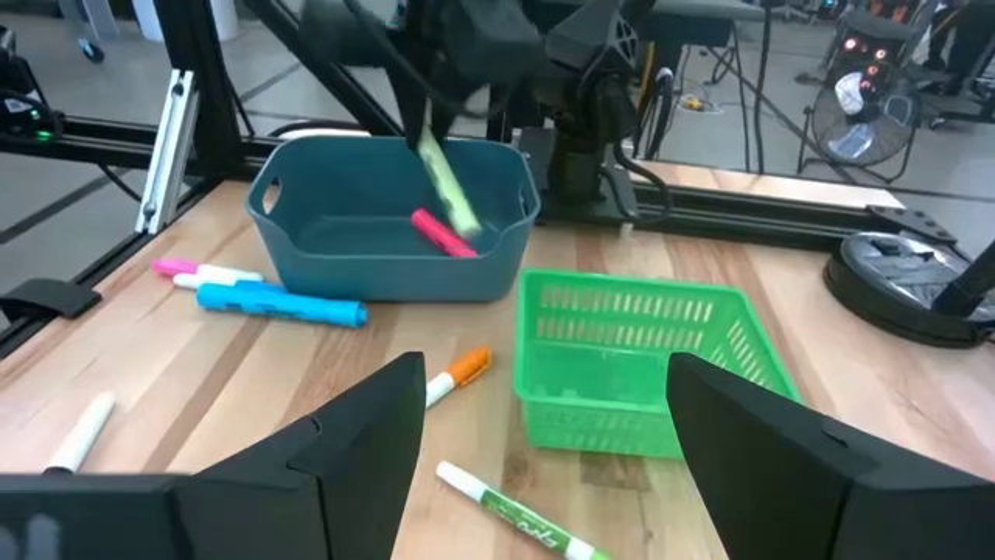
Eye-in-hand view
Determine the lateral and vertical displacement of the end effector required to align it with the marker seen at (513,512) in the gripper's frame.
left 0.1 in, down 5.6 in
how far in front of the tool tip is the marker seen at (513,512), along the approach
about 4.0 in
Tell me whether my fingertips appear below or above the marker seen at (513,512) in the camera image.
above
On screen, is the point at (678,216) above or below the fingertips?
above
